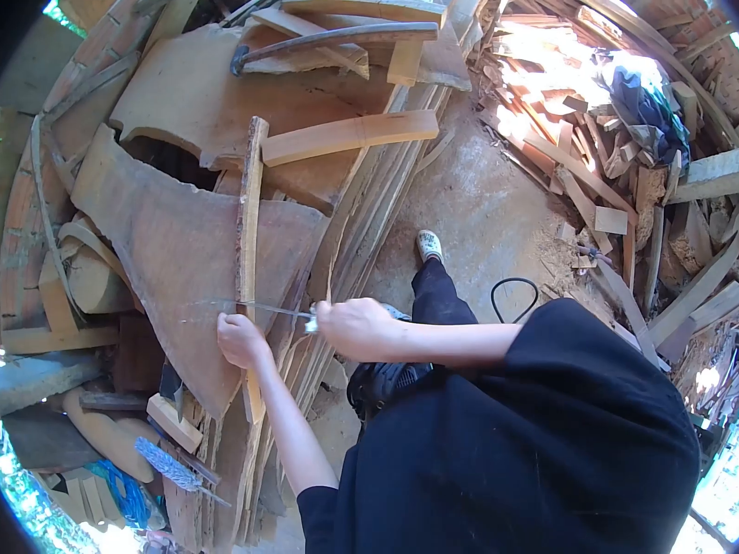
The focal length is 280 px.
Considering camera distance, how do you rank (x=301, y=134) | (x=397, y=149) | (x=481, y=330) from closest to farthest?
(x=481, y=330) < (x=301, y=134) < (x=397, y=149)

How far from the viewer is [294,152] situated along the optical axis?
413 millimetres

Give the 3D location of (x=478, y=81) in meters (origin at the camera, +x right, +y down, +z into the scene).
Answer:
(0.623, -1.159, 1.283)

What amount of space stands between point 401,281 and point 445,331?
1011 millimetres

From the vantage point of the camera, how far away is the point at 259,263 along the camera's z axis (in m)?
0.45

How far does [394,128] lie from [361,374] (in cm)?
38.3

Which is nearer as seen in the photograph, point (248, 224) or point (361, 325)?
point (361, 325)

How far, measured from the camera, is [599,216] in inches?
43.21

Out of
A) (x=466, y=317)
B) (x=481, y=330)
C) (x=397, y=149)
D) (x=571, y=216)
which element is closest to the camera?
(x=481, y=330)

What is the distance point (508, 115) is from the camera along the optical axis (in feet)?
4.01

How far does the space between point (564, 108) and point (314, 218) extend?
146.1cm

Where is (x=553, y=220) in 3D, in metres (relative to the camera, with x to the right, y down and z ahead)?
(0.965, -0.303, 1.244)

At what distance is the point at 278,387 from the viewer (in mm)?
361

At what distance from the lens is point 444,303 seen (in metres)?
0.67

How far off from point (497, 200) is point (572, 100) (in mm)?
769

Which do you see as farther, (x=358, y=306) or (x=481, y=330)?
(x=358, y=306)

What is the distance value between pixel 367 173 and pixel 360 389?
0.44 metres

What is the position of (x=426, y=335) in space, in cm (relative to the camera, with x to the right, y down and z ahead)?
(5.6, 5.8, 27.4)

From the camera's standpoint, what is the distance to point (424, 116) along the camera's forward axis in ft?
1.34

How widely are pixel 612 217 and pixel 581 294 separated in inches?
18.13

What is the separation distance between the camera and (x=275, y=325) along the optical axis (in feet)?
1.96

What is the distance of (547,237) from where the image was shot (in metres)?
1.24

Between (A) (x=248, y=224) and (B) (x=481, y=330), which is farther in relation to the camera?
(A) (x=248, y=224)
